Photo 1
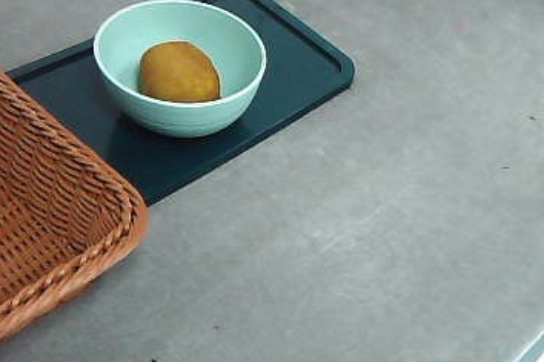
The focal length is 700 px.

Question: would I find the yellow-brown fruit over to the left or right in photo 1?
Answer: left

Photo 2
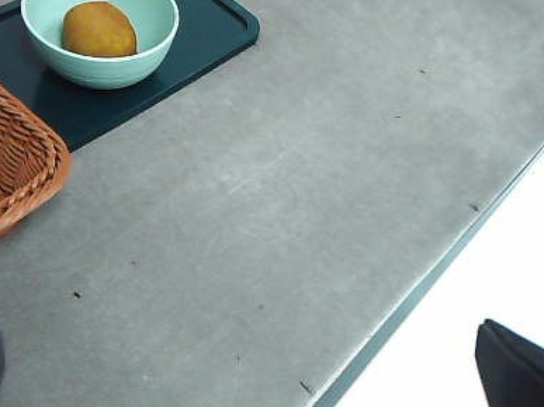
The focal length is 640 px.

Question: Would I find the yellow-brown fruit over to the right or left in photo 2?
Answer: left

